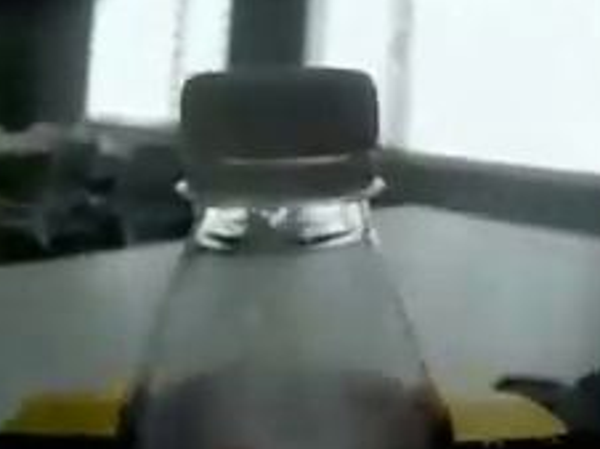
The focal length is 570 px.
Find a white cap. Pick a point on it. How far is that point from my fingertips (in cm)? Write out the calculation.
Where the fingertips would meet: pixel (266, 368), depth: about 12.4 cm
White cap: pixel (269, 131), depth: about 7.9 cm
Ahead = object depth - fingertip depth = 7.9 - 12.4 = -4.5 cm
Right of the fingertips: about 0.1 cm
Down from the fingertips: about -5.3 cm
Distance = sqrt(ahead^2 + right^2 + down^2) = sqrt((-4.5)^2 + 0.1^2 + (-5.3)^2) = 7.0 cm
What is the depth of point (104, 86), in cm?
449.5
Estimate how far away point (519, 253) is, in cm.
144.0
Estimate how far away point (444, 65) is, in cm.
256.9
